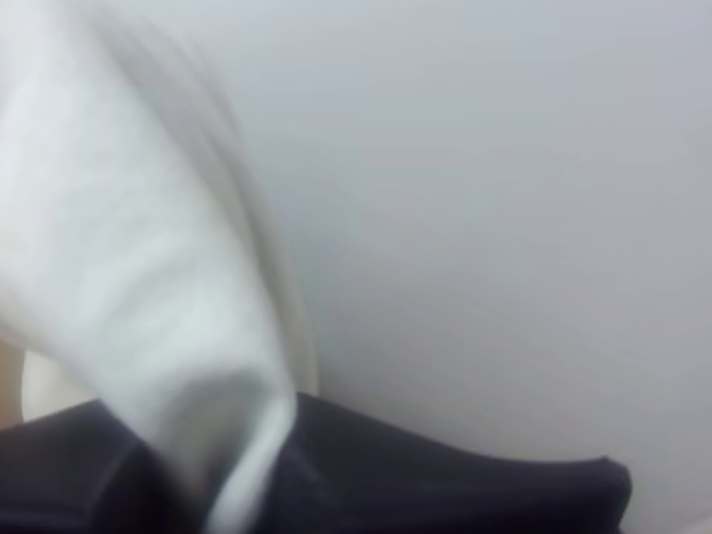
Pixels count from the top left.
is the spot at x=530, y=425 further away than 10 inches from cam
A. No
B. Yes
B

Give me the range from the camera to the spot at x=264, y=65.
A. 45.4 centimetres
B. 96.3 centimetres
A

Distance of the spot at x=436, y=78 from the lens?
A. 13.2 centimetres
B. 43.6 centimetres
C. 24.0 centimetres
B

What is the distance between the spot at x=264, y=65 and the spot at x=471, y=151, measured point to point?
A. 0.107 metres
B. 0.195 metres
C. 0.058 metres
B

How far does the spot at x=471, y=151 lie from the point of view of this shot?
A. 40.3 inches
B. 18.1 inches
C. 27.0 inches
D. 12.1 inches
B

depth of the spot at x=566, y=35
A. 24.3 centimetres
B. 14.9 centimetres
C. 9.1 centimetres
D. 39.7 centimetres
D

